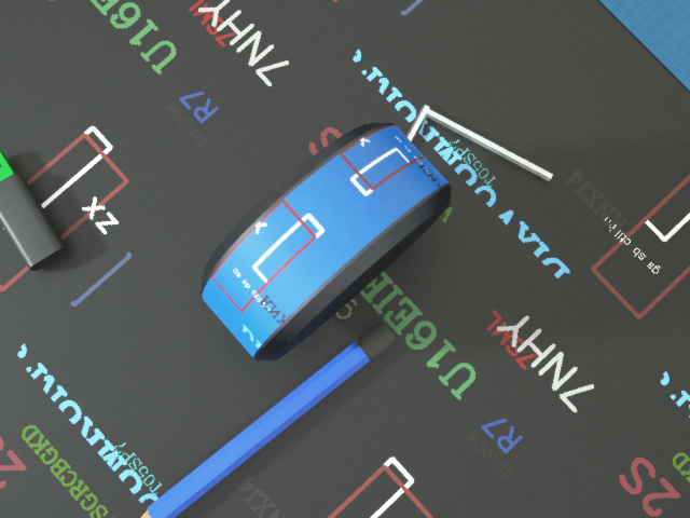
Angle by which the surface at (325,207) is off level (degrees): 4
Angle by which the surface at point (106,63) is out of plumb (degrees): 90
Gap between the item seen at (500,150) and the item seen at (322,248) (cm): 2.0
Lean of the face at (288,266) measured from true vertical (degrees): 68
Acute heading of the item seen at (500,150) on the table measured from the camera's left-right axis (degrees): 29
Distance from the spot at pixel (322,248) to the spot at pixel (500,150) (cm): 11.7
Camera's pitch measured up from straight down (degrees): 7
